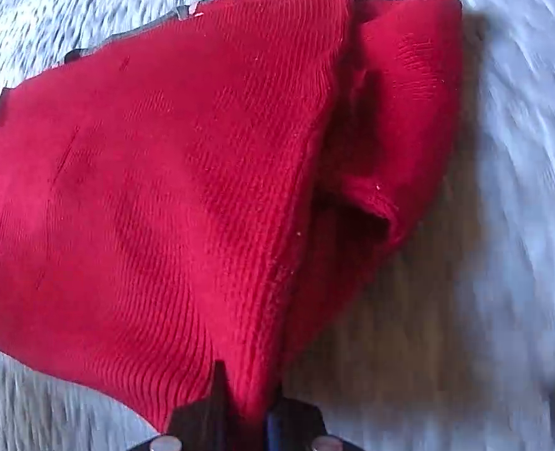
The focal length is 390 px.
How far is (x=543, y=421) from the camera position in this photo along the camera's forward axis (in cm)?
11.9

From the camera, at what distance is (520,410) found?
0.125m

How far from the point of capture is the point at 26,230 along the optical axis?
0.225 metres

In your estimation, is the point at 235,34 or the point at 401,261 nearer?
the point at 401,261

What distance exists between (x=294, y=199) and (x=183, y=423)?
8.0 centimetres

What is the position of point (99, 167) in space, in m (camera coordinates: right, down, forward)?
(-0.107, -0.038, 0.214)

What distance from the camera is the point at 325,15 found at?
190 mm

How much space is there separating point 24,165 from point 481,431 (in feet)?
1.136

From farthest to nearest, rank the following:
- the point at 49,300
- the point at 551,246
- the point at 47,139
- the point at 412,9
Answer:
the point at 47,139 → the point at 49,300 → the point at 412,9 → the point at 551,246

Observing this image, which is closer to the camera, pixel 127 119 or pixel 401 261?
pixel 401 261

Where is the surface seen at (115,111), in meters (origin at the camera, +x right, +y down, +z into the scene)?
(-0.103, -0.078, 0.227)

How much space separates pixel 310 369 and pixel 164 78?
7.23 inches

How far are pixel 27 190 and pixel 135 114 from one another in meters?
0.108

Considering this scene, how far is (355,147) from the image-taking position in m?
0.154

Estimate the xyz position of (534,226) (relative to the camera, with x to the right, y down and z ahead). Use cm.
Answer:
(11.3, -0.4, 14.2)

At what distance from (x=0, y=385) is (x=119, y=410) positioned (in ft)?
0.510

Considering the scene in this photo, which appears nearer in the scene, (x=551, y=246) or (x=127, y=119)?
(x=551, y=246)

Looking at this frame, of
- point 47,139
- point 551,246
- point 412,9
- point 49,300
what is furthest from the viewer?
point 47,139

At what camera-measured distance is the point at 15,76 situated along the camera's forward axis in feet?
1.268

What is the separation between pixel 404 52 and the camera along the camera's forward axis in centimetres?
16.2

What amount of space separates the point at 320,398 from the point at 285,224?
8.6 cm

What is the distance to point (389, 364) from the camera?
15.3 cm

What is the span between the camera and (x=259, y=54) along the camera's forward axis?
7.53 inches
